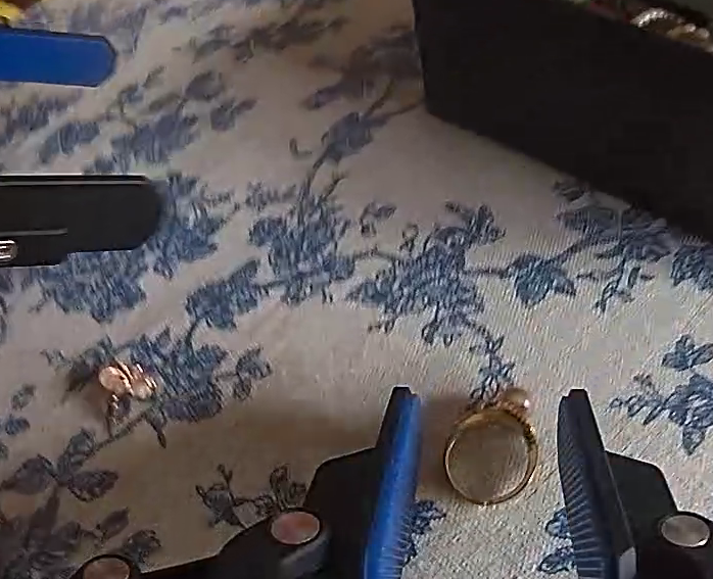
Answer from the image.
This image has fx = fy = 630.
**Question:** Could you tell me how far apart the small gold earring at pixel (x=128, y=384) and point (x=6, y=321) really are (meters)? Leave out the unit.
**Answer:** 0.065

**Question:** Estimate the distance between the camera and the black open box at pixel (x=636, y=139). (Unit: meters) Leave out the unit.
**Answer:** 0.142

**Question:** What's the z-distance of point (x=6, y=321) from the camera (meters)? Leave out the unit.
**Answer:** 0.183

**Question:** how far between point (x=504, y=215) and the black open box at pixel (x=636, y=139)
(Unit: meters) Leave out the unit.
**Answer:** 0.042

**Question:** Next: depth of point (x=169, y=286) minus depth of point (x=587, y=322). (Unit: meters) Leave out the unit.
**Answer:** 0.033

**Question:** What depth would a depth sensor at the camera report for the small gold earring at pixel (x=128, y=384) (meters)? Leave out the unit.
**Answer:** 0.154

